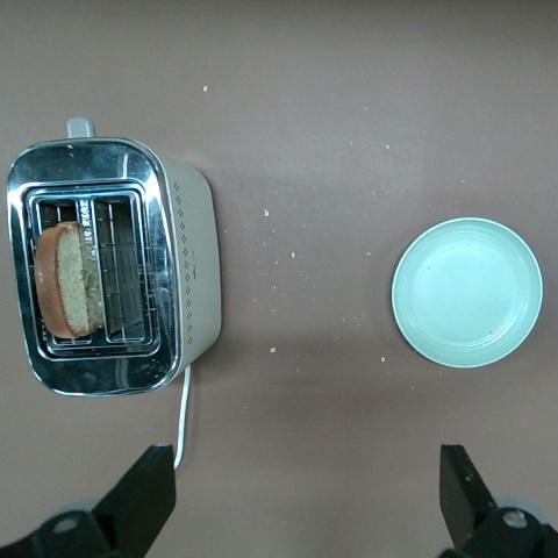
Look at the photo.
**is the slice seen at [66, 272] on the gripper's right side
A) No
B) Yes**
A

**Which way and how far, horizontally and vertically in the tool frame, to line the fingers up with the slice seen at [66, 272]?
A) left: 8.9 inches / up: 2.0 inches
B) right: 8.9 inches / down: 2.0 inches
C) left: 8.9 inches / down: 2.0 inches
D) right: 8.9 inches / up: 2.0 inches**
A

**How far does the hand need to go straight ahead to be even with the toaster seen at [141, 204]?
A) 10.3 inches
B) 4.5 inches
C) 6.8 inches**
A

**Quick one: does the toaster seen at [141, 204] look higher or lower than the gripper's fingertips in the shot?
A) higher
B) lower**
A

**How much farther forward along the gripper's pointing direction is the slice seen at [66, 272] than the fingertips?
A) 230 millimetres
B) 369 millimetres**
A

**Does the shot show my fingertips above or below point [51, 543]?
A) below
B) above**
B

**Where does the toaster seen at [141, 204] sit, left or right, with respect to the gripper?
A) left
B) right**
A

